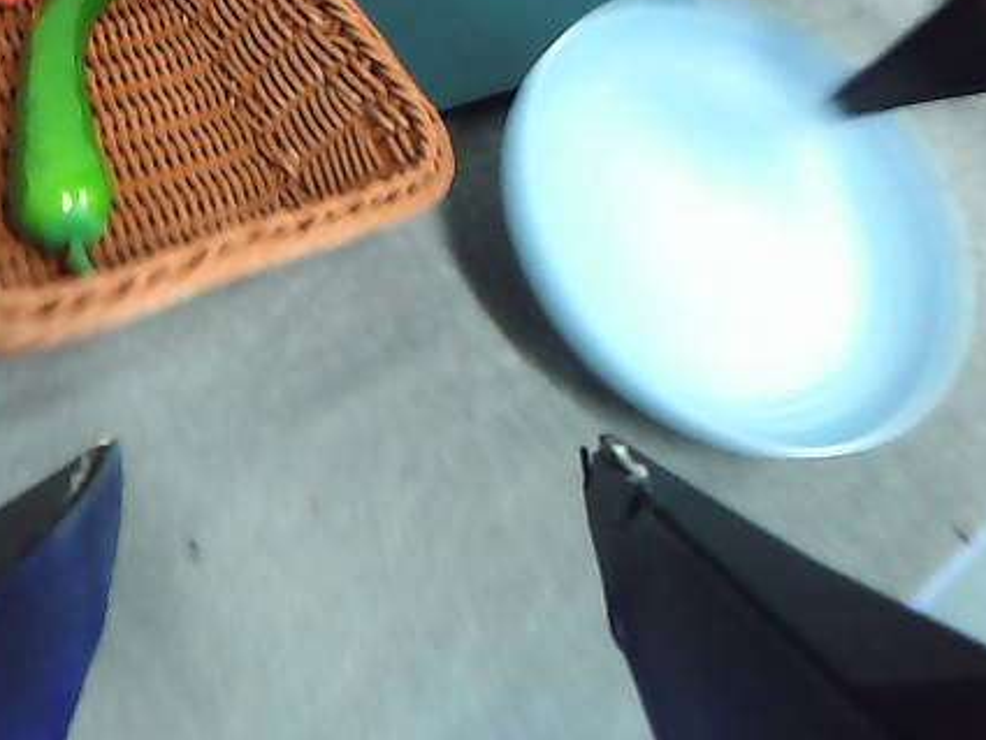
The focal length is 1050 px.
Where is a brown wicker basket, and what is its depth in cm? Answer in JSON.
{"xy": [272, 133], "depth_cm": 40.8}
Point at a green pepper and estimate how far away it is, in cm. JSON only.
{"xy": [59, 168], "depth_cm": 33.6}
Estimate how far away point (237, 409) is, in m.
0.36
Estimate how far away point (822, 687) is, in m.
0.08
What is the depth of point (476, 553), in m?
0.36
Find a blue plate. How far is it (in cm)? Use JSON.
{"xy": [741, 249], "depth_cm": 45.0}
